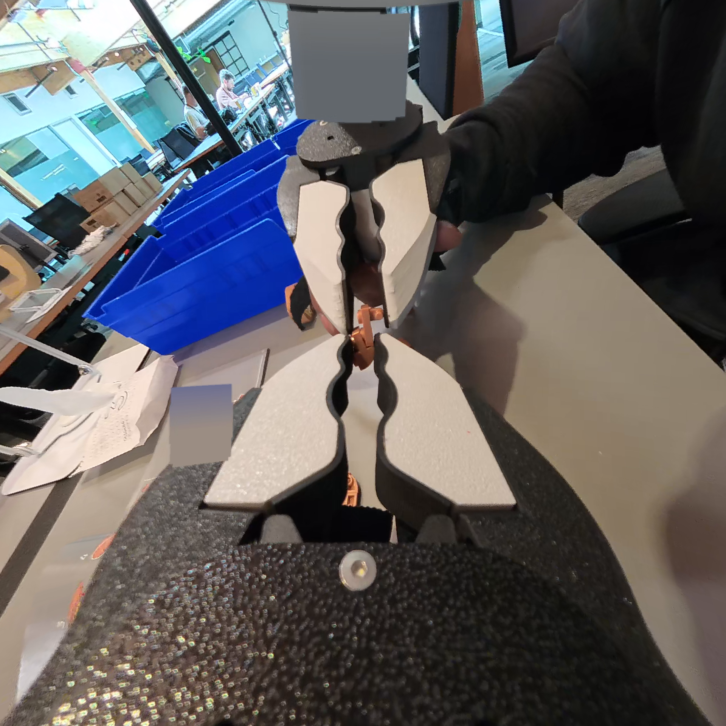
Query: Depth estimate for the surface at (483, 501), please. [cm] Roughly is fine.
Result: About 6 cm.
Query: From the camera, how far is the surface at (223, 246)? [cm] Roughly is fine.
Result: About 32 cm.
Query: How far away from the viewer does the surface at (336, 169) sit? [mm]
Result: About 168 mm.
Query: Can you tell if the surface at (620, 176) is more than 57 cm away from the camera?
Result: Yes.
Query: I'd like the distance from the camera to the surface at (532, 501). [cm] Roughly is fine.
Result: About 6 cm.
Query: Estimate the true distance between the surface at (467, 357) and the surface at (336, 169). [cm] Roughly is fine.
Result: About 15 cm.
